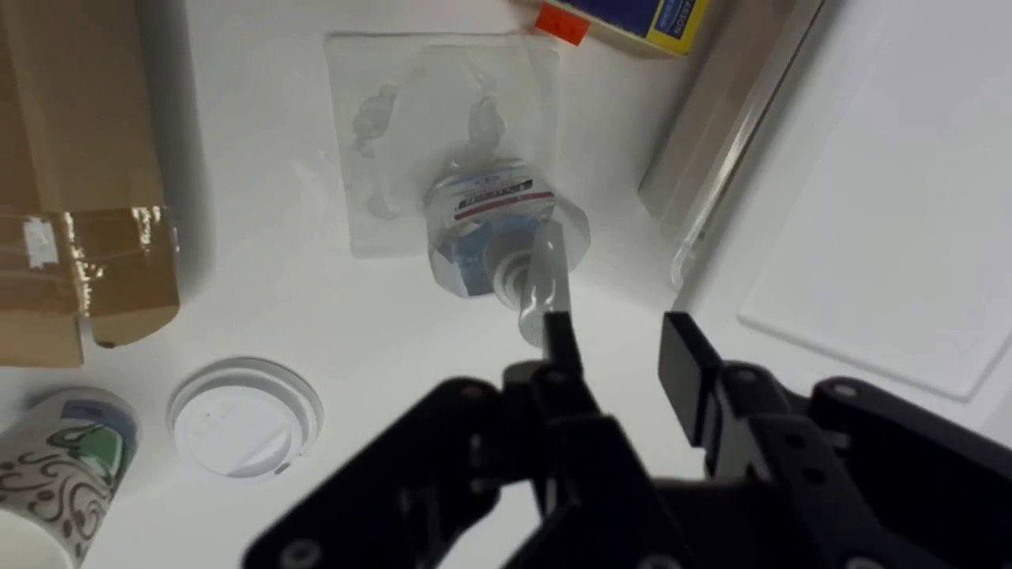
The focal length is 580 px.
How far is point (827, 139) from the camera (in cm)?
24.4
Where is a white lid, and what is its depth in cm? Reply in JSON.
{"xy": [247, 408], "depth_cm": 36.4}
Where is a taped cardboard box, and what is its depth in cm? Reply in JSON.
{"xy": [85, 230], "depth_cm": 26.8}
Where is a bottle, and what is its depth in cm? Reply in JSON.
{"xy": [507, 231], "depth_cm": 24.6}
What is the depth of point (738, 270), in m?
0.257
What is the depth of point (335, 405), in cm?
39.3
